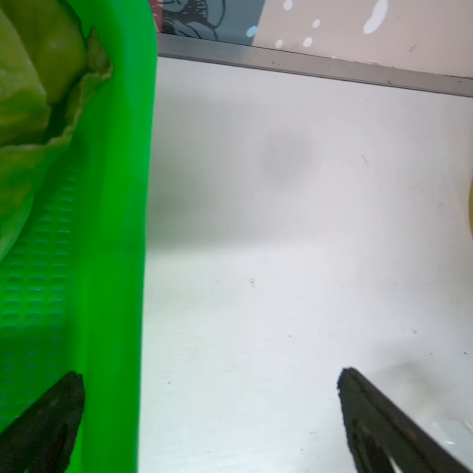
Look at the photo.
<question>my fingertips and the green basket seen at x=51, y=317: how far apart?
a. 5 inches
b. 9 inches</question>
<answer>a. 5 inches</answer>
